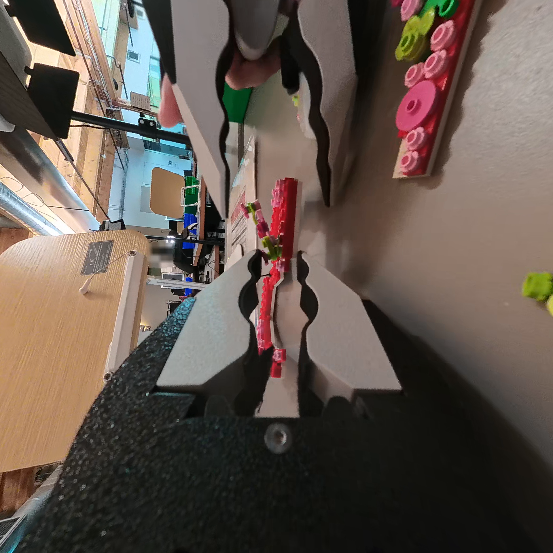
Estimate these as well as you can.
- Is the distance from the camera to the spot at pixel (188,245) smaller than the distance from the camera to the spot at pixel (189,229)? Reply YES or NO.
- NO
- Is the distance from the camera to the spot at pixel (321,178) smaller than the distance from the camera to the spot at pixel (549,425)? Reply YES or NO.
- NO
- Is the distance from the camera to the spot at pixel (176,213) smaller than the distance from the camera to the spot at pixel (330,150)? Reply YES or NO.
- NO
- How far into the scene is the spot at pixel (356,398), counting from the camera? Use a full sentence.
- The camera sees the spot at pixel (356,398) at a depth of 6.3 cm.
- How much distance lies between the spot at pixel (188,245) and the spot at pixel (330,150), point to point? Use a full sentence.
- The 3D distance between the spot at pixel (188,245) and the spot at pixel (330,150) comes to 217.6 cm.
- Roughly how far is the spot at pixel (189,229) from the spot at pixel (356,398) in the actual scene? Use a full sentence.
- The direct distance between the spot at pixel (189,229) and the spot at pixel (356,398) works out to 186.8 cm.
